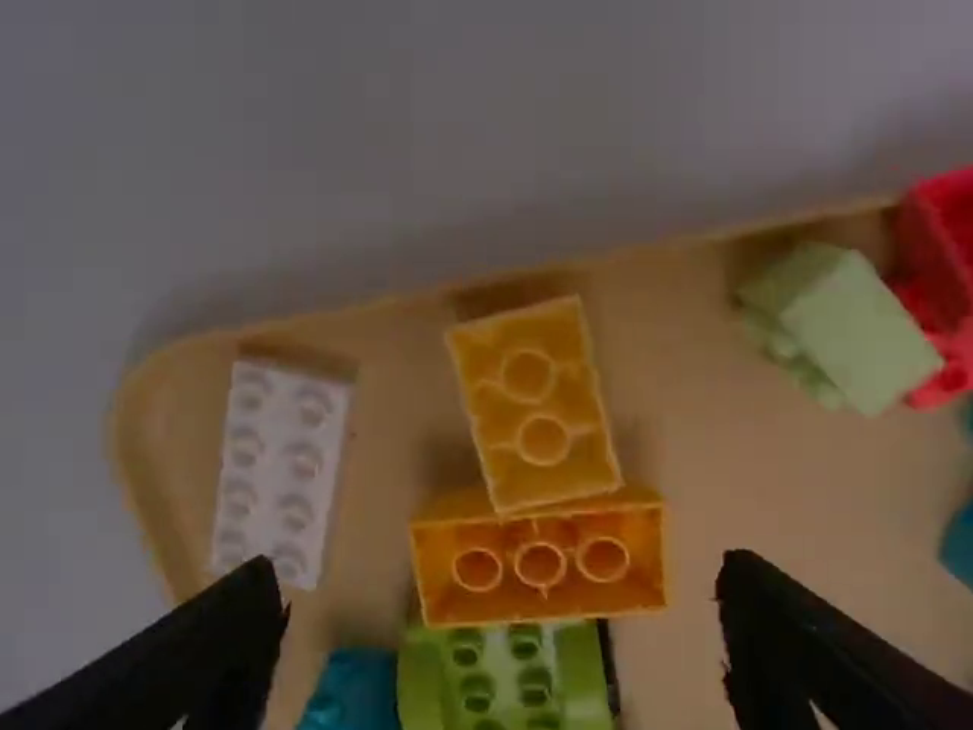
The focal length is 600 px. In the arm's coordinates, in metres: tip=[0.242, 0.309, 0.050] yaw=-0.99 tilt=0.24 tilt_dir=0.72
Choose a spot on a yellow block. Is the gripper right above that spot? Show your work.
Yellow block: at (535, 409)
Going straight down, the gripper lands at: (508, 467)
Error right in the image ~ 0.006 m
Error up in the image ~ 0.015 m
Image right, in the arm's axes = (cos(yaw), sin(yaw)) = (cos(-0.99), sin(-0.99)) = (0.549, -0.836)
Image up, in the arm's axes = (-sin(yaw), cos(yaw)) = (0.836, 0.549)
Move = error right * image right + error up * image up = 0.006 * (0.549, -0.836) + 0.015 * (0.836, 0.549) = (0.016, 0.003) m
Goal = tip + move = (0.242, 0.309) + (0.016, 0.003) = (0.258, 0.312) m
Distance to move = sqrt(0.016**2 + 0.003**2) = 0.016 m
Lined up (within 0.02 m)? 0.016 < 0.02, so yes
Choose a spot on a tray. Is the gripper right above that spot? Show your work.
Tray: at (692, 428)
Going straight down, the gripper lands at: (508, 467)
Error right in the image ~ 0.051 m
Error up in the image ~ 0.003 m
Image right, in the arm's axes = (cos(yaw), sin(yaw)) = (cos(-0.99), sin(-0.99)) = (0.549, -0.836)
Image up, in the arm's axes = (-sin(yaw), cos(yaw)) = (0.836, 0.549)
Move = error right * image right + error up * image up = 0.051 * (0.549, -0.836) + 0.003 * (0.836, 0.549) = (0.031, -0.041) m
Goal = tip + move = (0.242, 0.309) + (0.031, -0.041) = (0.273, 0.268) m
Distance to move = sqrt(0.031**2 + (-0.041)**2) = 0.051 m
Lined up (within 0.02 m)? 0.051 >= 0.02, so no
